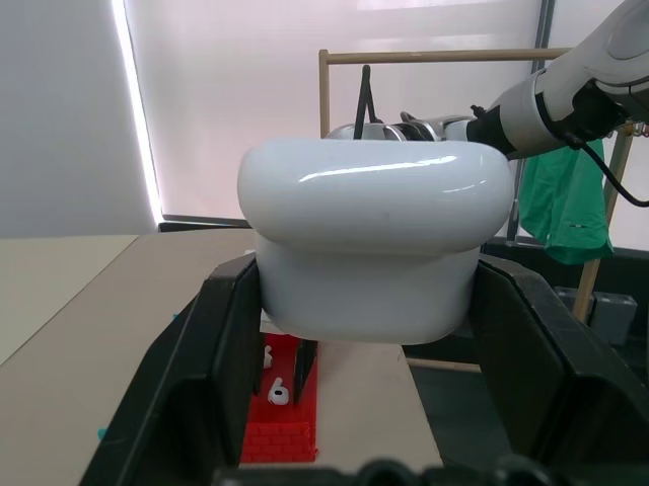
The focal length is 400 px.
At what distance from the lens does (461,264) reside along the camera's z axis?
3.32 inches

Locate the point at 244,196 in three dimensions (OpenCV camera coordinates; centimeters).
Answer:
(-1.6, -1.0, 7.9)

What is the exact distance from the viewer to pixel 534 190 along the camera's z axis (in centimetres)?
90.8

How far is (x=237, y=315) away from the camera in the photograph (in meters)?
0.077

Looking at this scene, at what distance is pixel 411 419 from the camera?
0.986 ft

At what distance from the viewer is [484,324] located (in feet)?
0.283

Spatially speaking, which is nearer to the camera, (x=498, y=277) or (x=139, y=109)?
(x=498, y=277)

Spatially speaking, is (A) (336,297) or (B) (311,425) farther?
(B) (311,425)

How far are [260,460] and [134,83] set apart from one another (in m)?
1.251

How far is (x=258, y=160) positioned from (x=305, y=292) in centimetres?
3.1

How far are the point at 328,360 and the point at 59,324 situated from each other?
30.5 centimetres

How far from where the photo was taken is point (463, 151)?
76mm

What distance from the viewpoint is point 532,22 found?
1.080 meters

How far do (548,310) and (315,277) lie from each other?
0.045 meters

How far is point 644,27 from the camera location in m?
0.248

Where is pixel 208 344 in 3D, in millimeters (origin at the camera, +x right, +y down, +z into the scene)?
(-19, 16, 65)

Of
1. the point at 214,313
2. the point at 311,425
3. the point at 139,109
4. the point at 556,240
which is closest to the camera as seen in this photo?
the point at 214,313

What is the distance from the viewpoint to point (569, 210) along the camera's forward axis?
0.852m

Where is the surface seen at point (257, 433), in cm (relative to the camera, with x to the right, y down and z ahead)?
(-4.4, 12.5, 26.1)

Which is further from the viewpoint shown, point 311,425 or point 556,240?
point 556,240

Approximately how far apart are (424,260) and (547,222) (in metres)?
0.976

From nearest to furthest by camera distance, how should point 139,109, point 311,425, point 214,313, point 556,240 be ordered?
point 214,313, point 311,425, point 556,240, point 139,109
